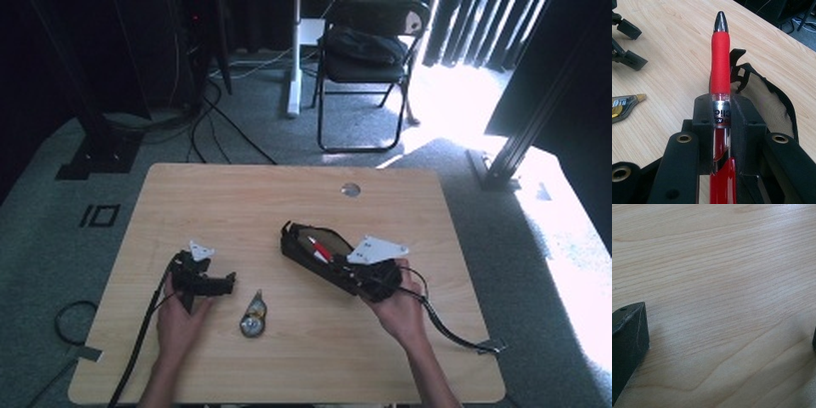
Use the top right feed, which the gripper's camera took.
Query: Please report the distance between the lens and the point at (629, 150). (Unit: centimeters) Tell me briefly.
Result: Estimated at 22.7cm.
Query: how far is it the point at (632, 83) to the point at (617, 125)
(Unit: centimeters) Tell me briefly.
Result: Approximately 7.8cm.
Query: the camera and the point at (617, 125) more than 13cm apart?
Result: yep
